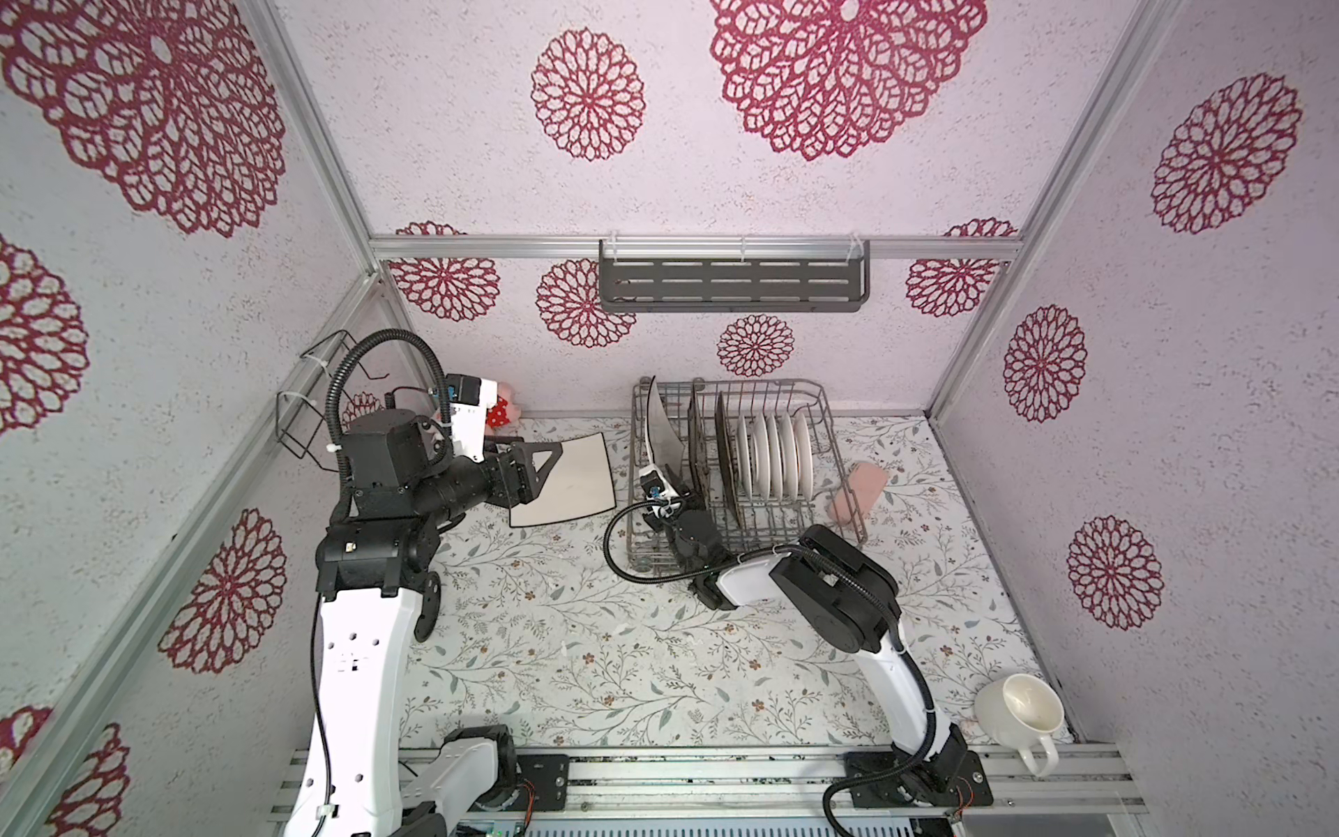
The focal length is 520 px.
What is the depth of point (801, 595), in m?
0.585
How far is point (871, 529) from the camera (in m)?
1.038
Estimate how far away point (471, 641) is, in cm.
89.0
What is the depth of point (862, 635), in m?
0.564
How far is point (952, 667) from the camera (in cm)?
86.4
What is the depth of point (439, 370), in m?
0.514
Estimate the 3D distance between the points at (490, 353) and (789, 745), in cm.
95.0
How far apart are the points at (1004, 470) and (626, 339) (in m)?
0.821
